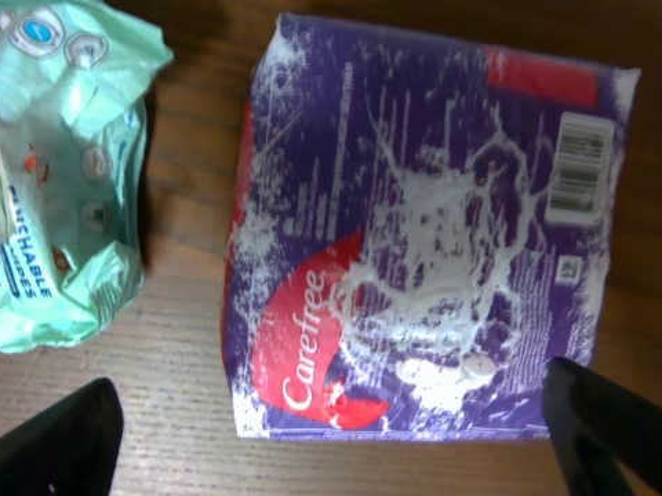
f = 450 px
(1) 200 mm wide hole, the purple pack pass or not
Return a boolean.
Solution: True
